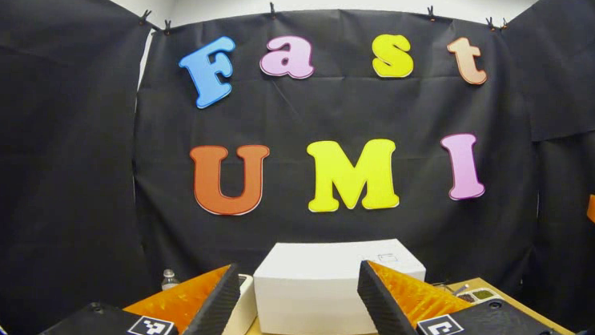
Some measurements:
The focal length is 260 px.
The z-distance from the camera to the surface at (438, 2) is 104.4 centimeters.
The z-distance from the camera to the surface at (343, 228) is 87.3 centimeters.
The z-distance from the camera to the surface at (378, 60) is 91.6 centimeters.
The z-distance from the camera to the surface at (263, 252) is 88.7 centimeters.
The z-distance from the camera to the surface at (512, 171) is 76.5 centimeters.
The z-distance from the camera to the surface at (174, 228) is 88.9 centimeters.
